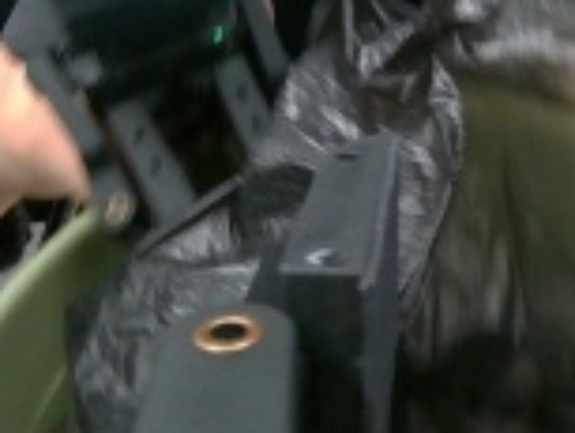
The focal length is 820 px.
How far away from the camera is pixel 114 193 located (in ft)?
0.747

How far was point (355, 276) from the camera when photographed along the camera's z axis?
0.074 metres

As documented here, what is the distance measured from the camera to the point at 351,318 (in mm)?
75

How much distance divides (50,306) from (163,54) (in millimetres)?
83

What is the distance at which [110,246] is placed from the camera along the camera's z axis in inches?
10.57

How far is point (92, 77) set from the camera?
230 millimetres

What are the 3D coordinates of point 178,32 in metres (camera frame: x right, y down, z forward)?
(-0.030, -0.052, 0.234)

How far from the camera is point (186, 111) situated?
243 mm

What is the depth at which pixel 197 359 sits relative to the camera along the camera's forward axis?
2.71 inches

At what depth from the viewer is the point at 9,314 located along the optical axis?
24.7 centimetres

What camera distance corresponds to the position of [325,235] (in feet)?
0.265

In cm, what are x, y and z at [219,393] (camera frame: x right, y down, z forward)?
(-0.5, 1.3, 6.5)

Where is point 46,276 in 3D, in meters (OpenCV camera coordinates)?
(-0.069, 0.017, 0.258)
